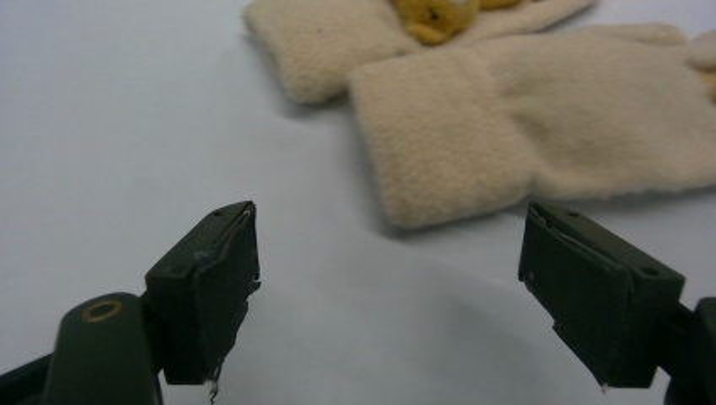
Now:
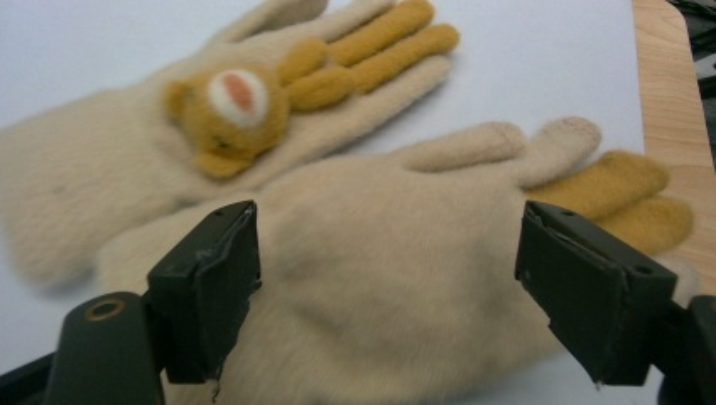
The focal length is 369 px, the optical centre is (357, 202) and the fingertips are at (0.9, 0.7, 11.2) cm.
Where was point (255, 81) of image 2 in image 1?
out of view
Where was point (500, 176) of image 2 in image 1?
[673, 51]
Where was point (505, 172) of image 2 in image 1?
[676, 50]
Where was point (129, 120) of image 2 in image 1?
out of view
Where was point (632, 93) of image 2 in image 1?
out of view
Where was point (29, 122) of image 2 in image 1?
out of view
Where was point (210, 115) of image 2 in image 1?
out of view
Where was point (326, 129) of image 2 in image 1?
[507, 21]
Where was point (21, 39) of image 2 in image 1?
out of view
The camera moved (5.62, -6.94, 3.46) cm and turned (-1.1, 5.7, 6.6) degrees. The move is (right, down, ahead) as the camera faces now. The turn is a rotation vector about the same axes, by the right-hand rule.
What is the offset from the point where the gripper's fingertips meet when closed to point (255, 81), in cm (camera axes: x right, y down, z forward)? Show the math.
Match in image 1: out of view, so can't triangulate
Depth by eye ≈ 13.1 cm
Right of the camera = (x − centre x) × depth / focal length = (255 − 357) × 13.1 / 369 = -3.6 cm
Down from the camera = (y − centre y) × depth / focal length = (81 − 202) × 13.1 / 369 = -4.3 cm
Offset = (right, down, depth) − fingertips = (-3.6, -4.3, 13.1) − (0.9, 0.7, 11.2) = (-4.5, -5.0, 1.9) cm
Between the fingers? no
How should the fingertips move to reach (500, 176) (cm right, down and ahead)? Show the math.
Match in image 1: (673, 51)
Lens distortion: small
Without the rotation = (673, 51) rotated by (1.1, -5.7, -6.6) degrees = (599, 23)
Disparity in y = 23 − 176 = -153 px
Pixels from centre = 23 − 202 = -179 px
Depth = (focal length × move down − pixels from centre × move ahead) / disparity = (369 × (-6.94) − (-179) × 3.46) / (-153) = (-2560.86 − (-619.34)) / (-153) = -1941.52 / (-153) = 12.7 cm
Right of the camera = (x − centre x) × depth / focal length = (500 − 357) × 12.7 / 369 = 4.9 cm
Down from the camera = (y − centre y) × depth / focal length = (176 − 202) × 12.7 / 369 = -0.9 cm
Offset = (right, down, depth) − fingertips = (4.9, -0.9, 12.7) − (0.9, 0.7, 11.2) = (4.0, -1.6, 1.5) cm
Between the fingers? no
